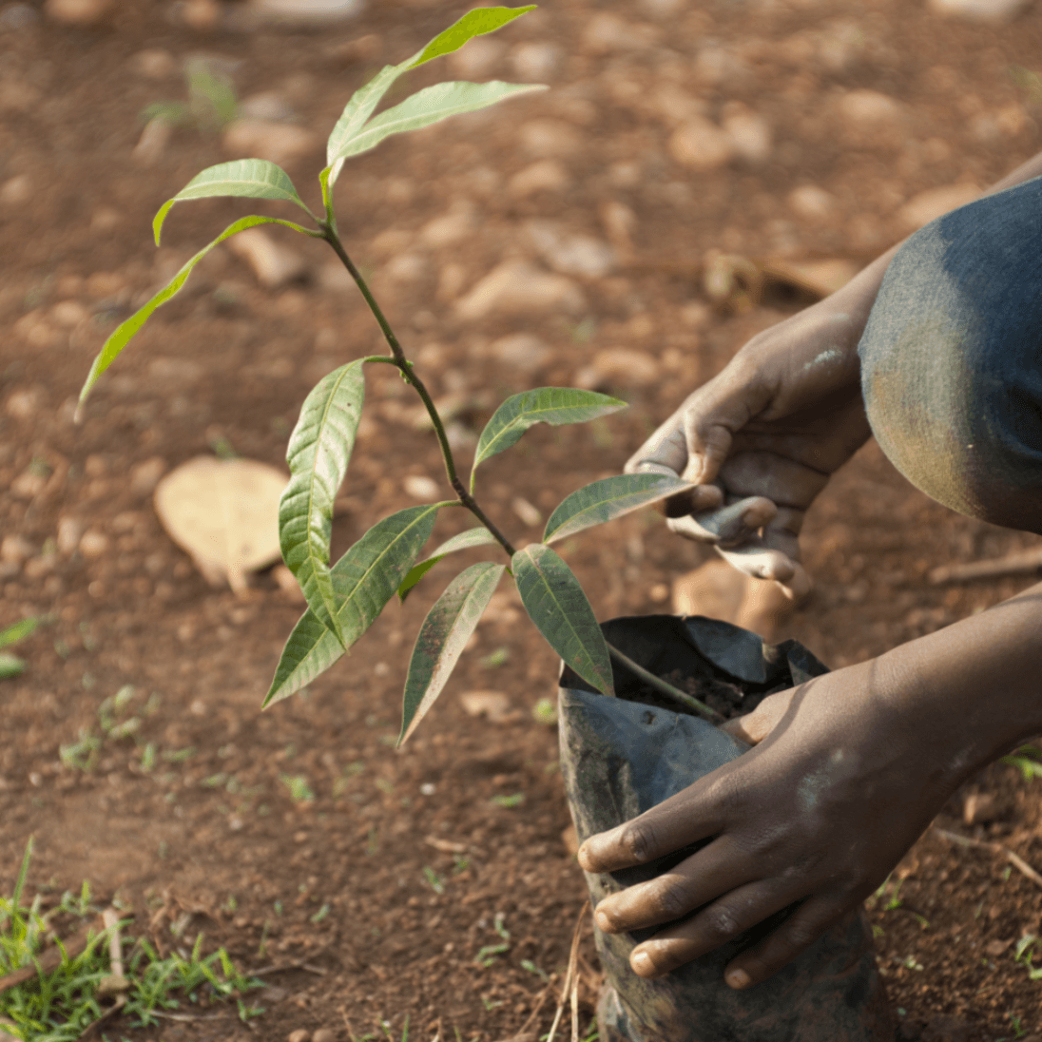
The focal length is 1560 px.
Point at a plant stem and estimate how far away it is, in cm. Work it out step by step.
Pixel: (454, 478)
Edge pixels: (321, 224), (713, 720)
Span in pixels = sqrt((713 - 321)^2 + (720 - 224)^2) = 632 px
Physical span ≈ 30.3 cm
Distance from the camera = focal length * physical span / span in pixels = 1560 * 30.3 / 632 = 74.8 cm
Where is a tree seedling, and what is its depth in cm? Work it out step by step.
Pixel: (338, 427)
Edge pixels: (344, 109), (433, 704)
Span in pixels = sqrt((433 - 344)^2 + (704 - 109)^2) = 602 px
Physical span ≈ 28.1 cm
Distance from the camera = focal length * physical span / span in pixels = 1560 * 28.1 / 602 = 72.8 cm
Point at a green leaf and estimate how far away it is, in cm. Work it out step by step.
Pixel: (320, 484)
Edge pixels: (320, 621), (335, 369)
Span in pixels = sqrt((335 - 320)^2 + (621 - 369)^2) = 252 px
Physical span ≈ 11.0 cm
Distance from the camera = focal length * physical span / span in pixels = 1560 * 11.0 / 252 = 68.1 cm
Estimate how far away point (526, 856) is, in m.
0.98
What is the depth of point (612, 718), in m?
0.76
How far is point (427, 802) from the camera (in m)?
1.03
